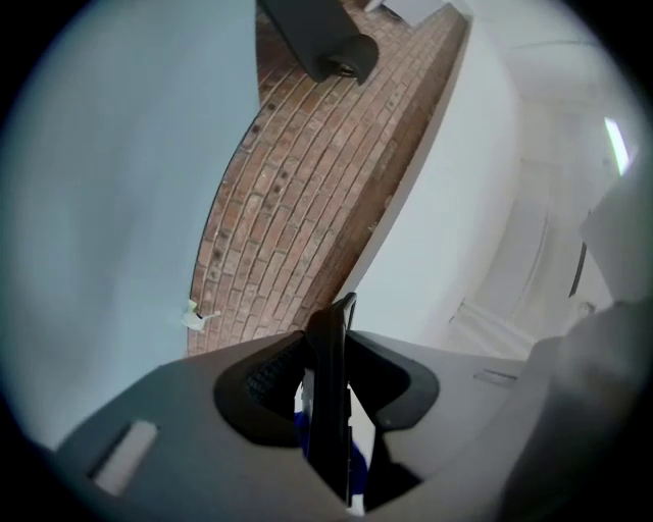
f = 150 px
Relative to the camera, the spot at (325, 144) sits at a depth of 21.1 inches.
Relative to the camera, the spot at (417, 225) sits at a depth of 25.8 inches.
Relative to the camera, the spot at (336, 296) sits at a depth of 32.7 inches.
Relative to the camera, the spot at (359, 195) sits at a depth of 26.2 inches.
Relative to the camera, the spot at (373, 314) sits at a depth of 30.3 inches.
Relative to the camera, the spot at (407, 302) sits at a depth of 32.8 inches.
The spot at (287, 164) sits 20.7 inches from the camera.
In the real scene, the spot at (287, 164) and the spot at (417, 225) are separated by 24.7 inches, point to point.
